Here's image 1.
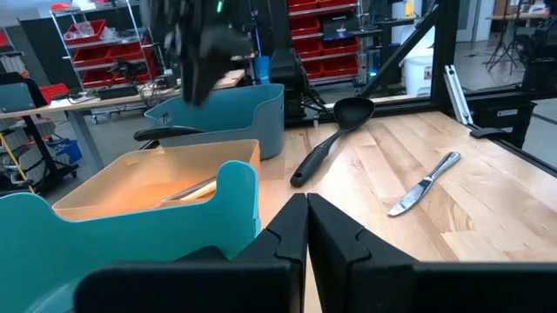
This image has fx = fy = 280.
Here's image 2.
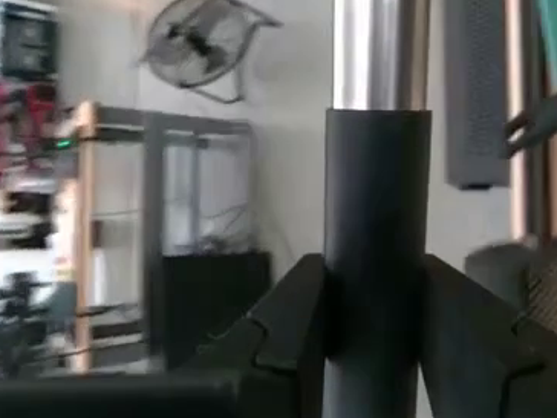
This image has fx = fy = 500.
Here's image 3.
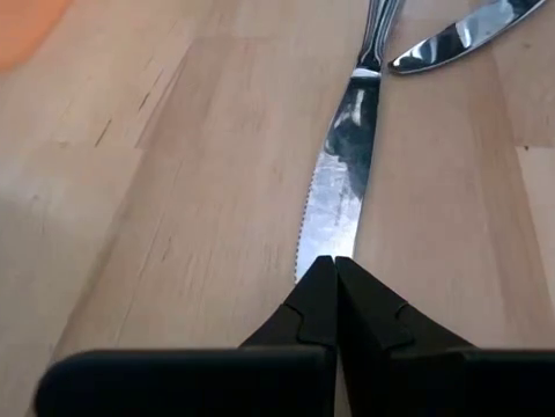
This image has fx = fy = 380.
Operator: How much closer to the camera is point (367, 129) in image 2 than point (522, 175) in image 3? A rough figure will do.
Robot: 54 millimeters.
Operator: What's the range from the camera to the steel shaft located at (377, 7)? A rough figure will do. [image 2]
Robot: 84 millimeters.
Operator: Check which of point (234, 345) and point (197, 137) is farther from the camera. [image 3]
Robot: Point (197, 137).
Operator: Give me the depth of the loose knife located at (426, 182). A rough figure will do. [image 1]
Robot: 414 millimeters.
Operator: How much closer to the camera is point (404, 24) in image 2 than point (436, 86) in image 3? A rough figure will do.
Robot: 83 millimeters.
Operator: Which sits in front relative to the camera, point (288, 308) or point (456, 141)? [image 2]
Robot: Point (288, 308).
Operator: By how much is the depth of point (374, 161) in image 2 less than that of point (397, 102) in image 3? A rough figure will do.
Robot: 77 millimeters.
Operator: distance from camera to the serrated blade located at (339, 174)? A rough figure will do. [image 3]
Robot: 145 millimeters.
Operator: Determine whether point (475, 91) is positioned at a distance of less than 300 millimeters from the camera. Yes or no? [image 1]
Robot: No.
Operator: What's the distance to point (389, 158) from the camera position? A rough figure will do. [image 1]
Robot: 502 millimeters.
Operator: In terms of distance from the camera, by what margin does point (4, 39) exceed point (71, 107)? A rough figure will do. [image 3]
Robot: 28 millimeters.
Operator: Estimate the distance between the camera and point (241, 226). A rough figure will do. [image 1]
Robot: 304 millimeters.
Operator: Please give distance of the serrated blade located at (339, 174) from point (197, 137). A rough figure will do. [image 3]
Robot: 65 millimeters.
